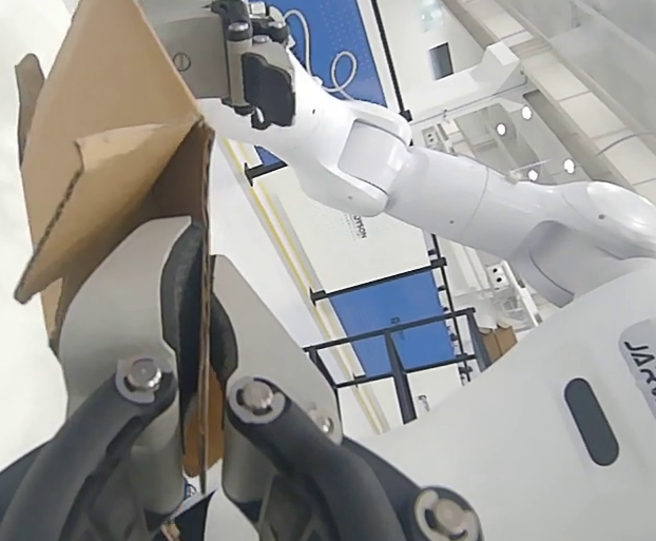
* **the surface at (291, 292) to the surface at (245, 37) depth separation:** 349.4 centimeters
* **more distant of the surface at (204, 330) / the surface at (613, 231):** The surface at (613, 231)
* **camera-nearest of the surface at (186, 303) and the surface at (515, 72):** The surface at (186, 303)
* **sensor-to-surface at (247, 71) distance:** 22.1 centimeters
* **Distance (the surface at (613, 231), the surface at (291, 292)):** 319.5 centimeters
